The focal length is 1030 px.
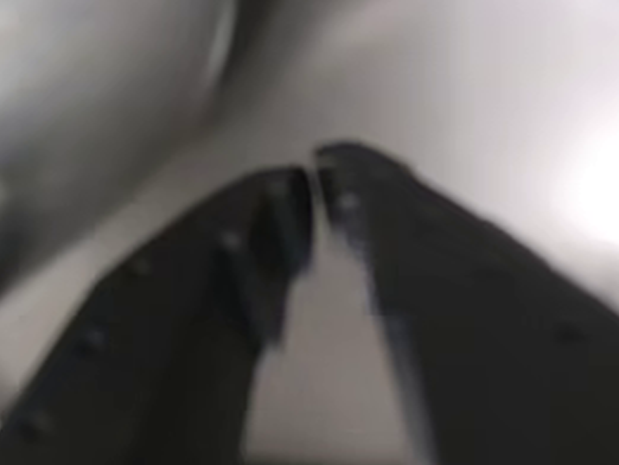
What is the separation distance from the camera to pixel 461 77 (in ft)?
0.60

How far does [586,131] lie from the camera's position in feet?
0.57

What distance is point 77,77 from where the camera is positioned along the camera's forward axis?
158mm

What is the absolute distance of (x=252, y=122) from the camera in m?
0.22

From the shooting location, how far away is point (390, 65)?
19.3 centimetres

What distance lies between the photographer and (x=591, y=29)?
0.16 metres

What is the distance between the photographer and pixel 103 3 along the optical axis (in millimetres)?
156

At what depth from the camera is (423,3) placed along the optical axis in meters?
0.18
